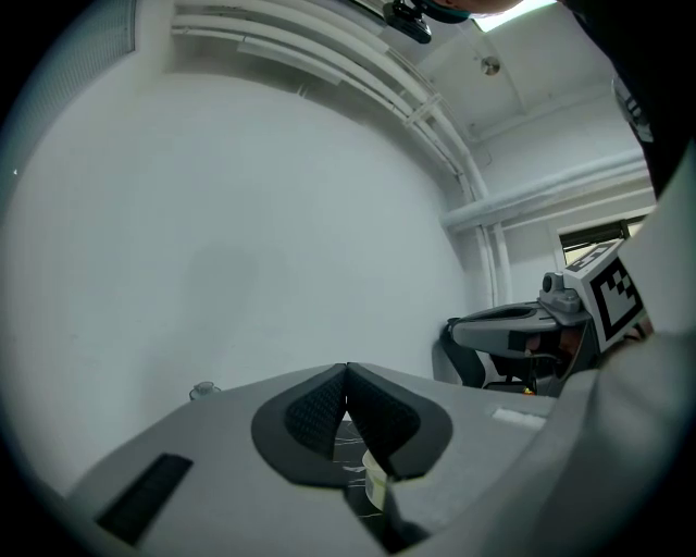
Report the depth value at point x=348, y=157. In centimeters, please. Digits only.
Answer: 96.1
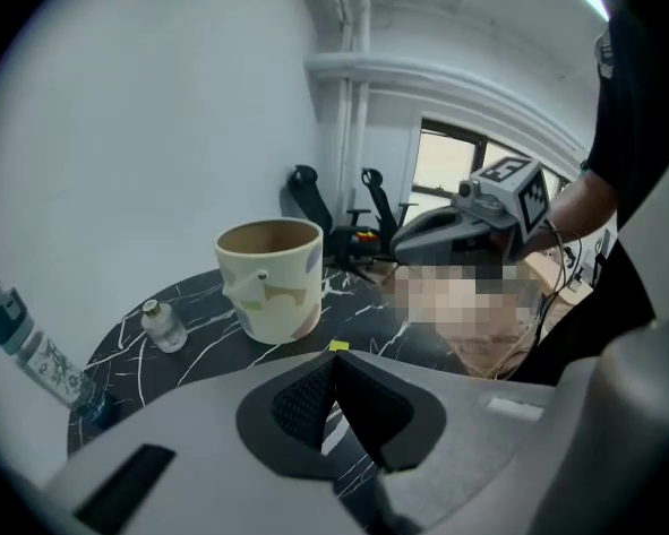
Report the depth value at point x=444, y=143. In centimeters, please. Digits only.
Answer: 158.5
